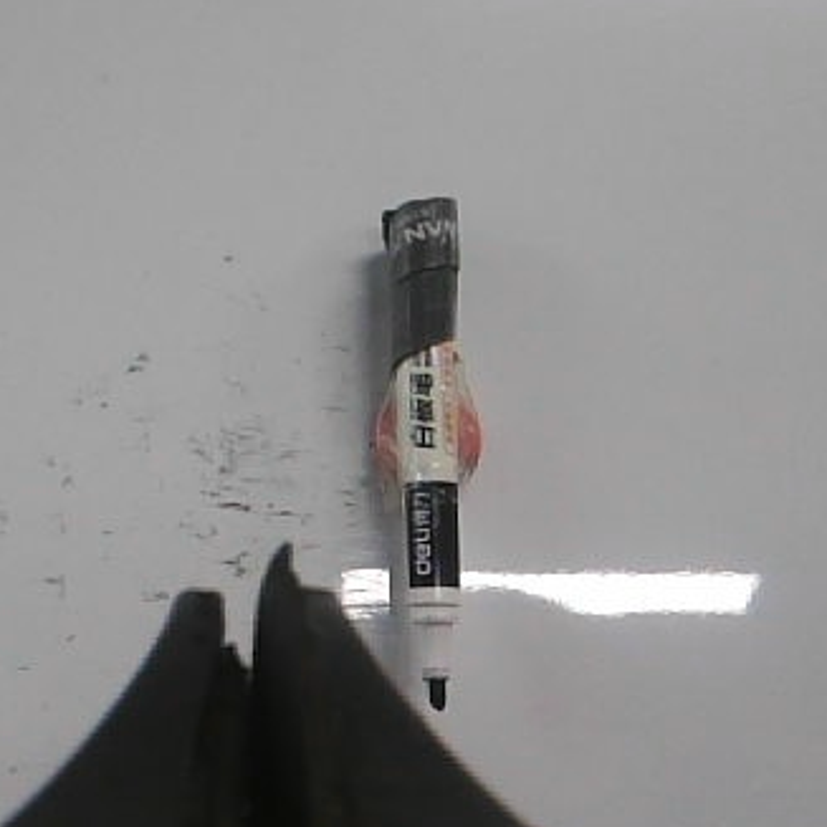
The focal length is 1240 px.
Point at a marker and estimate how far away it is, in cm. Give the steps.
Position in the image: (426, 438)
Endpoints: (402, 207), (450, 644)
Span in the image = sqrt((450 - 402)**2 + (644 - 207)**2) = 440 px
Physical span ~ 11.7 cm
Depth = focal length * physical span / span in the image = 1240 * 11.7 / 440 = 33.0 cm
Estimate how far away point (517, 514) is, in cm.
34.3
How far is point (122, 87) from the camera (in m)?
0.37
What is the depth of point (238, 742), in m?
0.10
